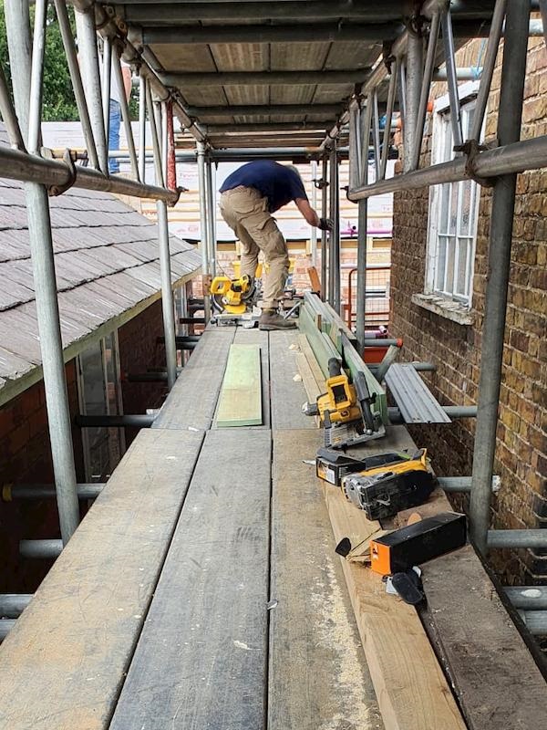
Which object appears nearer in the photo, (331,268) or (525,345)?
(525,345)

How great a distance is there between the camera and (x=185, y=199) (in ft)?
56.6

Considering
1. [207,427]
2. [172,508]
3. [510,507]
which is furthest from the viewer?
[510,507]

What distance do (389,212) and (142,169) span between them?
46.9ft

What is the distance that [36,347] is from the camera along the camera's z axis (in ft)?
9.24

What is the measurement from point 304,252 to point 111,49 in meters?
14.4

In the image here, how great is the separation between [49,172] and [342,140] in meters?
7.09

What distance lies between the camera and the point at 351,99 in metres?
5.68

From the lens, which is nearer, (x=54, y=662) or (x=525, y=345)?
(x=54, y=662)

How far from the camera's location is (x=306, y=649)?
74.3 inches

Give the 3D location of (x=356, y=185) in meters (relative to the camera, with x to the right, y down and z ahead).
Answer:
(0.69, -1.50, 5.30)

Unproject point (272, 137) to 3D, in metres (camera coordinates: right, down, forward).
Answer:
(-0.02, -3.12, 8.66)

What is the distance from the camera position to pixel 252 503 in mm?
2865

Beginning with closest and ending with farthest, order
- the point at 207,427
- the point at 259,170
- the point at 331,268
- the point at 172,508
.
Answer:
the point at 172,508
the point at 207,427
the point at 259,170
the point at 331,268

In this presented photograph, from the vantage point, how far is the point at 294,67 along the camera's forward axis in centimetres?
471

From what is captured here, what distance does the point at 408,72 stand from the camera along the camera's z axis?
11.2 ft

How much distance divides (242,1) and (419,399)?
3084mm

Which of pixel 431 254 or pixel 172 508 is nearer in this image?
pixel 172 508

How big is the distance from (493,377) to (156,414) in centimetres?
244

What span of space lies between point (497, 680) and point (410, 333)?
6222 mm

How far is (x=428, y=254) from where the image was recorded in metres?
6.82

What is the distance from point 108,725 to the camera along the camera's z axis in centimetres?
160

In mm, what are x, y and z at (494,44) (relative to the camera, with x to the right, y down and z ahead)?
(772, -1118, 2205)
